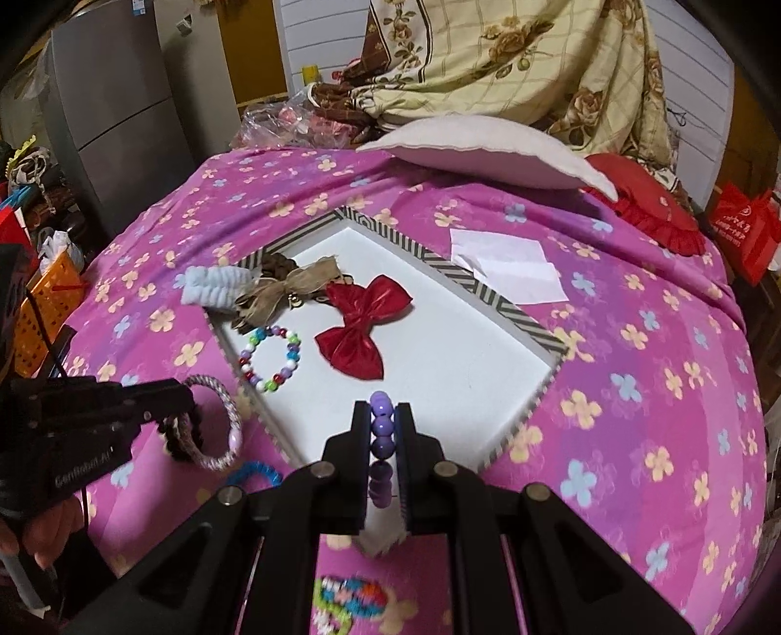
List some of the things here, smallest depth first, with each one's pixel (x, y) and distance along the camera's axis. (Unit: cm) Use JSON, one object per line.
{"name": "blue bracelet", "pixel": [238, 477], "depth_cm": 21.0}
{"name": "red bow", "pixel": [349, 349], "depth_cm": 26.6}
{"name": "light blue scrunchie", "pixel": [215, 287], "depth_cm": 28.2}
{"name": "brown bow hair tie", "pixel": [256, 307], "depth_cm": 28.8}
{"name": "colorful beaded bracelet", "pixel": [259, 334], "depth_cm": 29.4}
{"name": "white paper", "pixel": [518, 268], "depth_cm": 32.8}
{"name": "white pillow", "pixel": [507, 152], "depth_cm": 35.6}

